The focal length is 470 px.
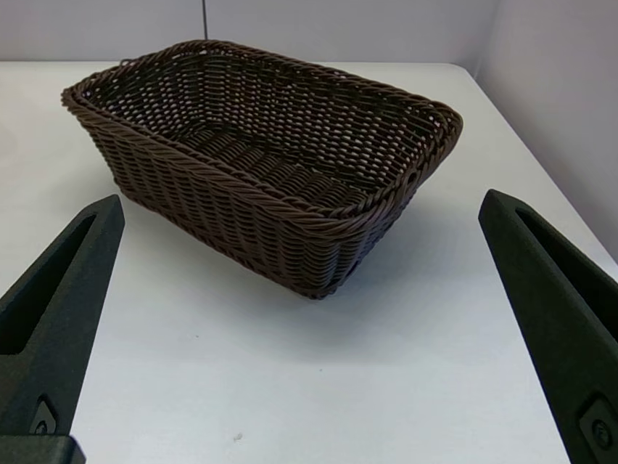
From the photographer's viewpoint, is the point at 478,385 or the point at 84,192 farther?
the point at 84,192

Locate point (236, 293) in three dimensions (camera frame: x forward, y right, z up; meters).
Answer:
(0.348, -0.055, -0.046)

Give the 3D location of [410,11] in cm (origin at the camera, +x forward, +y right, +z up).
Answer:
(66.5, 13.9, 30.6)

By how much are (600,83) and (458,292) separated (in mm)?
262

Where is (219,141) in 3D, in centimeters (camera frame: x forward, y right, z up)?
(49.0, -9.6, 9.6)

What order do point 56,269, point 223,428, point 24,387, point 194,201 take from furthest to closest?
1. point 194,201
2. point 223,428
3. point 56,269
4. point 24,387

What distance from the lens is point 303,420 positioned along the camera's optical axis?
276 mm

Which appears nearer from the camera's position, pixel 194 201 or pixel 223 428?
pixel 223 428

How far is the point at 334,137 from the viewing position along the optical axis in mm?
442

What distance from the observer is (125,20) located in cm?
64.1

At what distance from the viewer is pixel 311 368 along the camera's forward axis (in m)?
0.303

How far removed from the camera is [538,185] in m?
0.482

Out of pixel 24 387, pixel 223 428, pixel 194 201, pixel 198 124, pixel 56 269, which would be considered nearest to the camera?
pixel 24 387

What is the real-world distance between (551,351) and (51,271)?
100 millimetres

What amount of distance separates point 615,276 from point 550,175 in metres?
0.180

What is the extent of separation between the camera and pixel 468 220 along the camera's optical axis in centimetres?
43.3

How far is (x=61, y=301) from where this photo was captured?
0.265 ft

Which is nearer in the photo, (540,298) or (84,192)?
(540,298)

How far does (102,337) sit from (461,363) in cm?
24.0

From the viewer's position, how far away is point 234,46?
0.474m

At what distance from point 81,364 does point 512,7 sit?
69.4cm

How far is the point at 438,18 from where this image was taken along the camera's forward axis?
67.5 cm

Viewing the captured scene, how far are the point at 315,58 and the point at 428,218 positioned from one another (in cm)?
37.8
